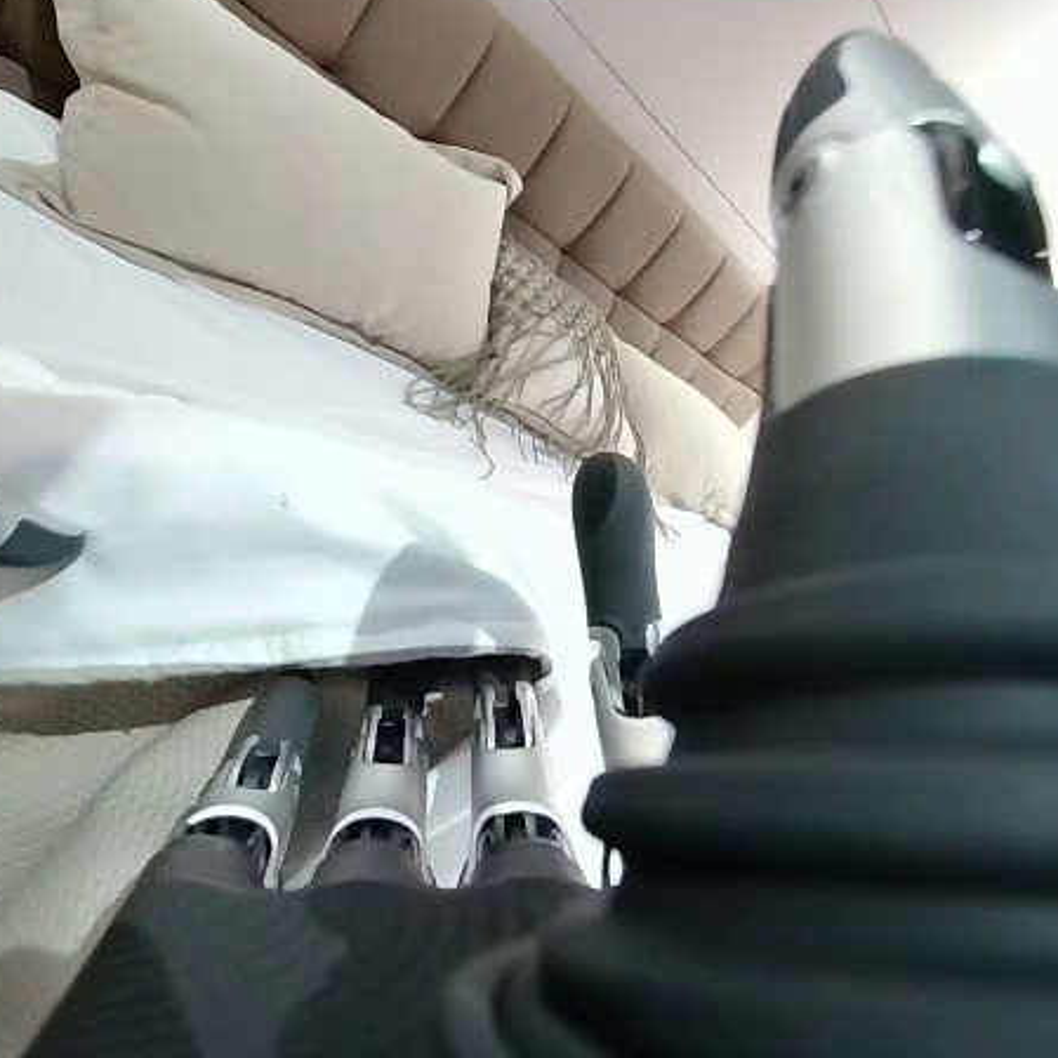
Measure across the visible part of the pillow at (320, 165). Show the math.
Physical size ≈ 56.5 cm
Edge pixels: (77, 68), (497, 236)
Apparent size = √((497 − 77)² + (236 − 68)²) = 452 px
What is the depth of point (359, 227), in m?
0.880
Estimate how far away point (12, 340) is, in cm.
52.6
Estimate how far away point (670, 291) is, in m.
1.520
